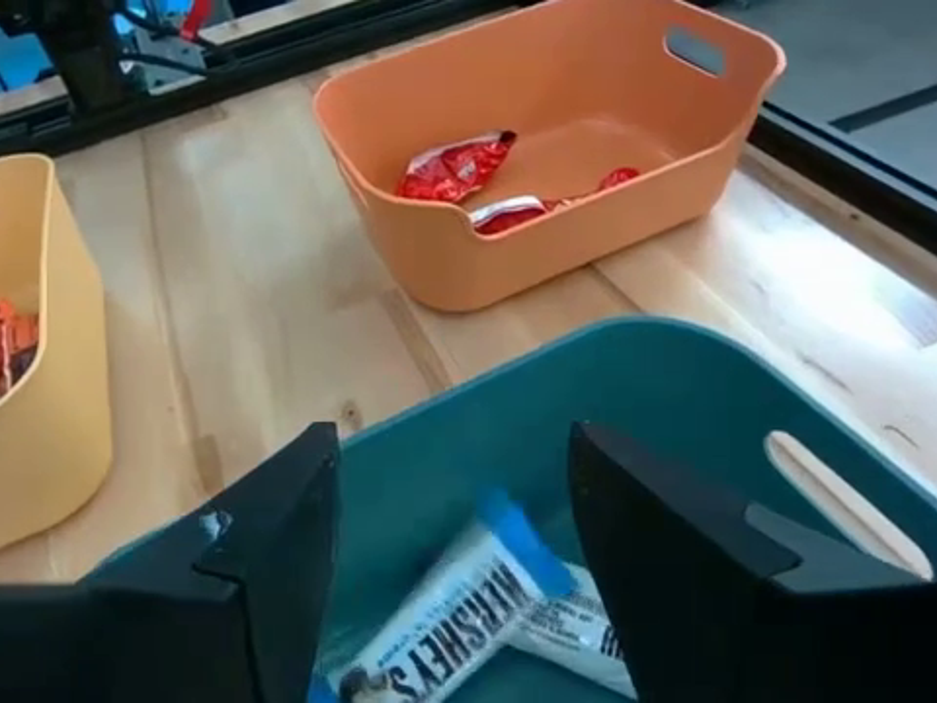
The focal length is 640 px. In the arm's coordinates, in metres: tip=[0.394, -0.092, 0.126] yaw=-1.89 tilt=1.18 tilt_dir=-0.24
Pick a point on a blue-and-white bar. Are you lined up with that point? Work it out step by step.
Blue-and-white bar: at (471, 606)
Going straight down, the gripper lands at: (518, 700)
Gap right in the image ≈ -0.011 m
Gap up in the image ≈ 0.020 m
Image right, in the arm's axes = (cos(yaw), sin(yaw)) = (cos(-1.89), sin(-1.89)) = (-0.314, -0.949)
Image up, in the arm's axes = (-sin(yaw), cos(yaw)) = (0.949, -0.314)
Move = gap right × image right + gap up × image up = -0.011 × (-0.314, -0.949) + 0.020 × (0.949, -0.314) = (0.022, 0.004) m
New position = tip + move = (0.394, -0.092) + (0.022, 0.004) = (0.416, -0.088) m
Distance to move = √(0.022² + 0.004²) = 0.022 m
Lined up (within 0.02 m)? 0.022 ≥ 0.02, so no
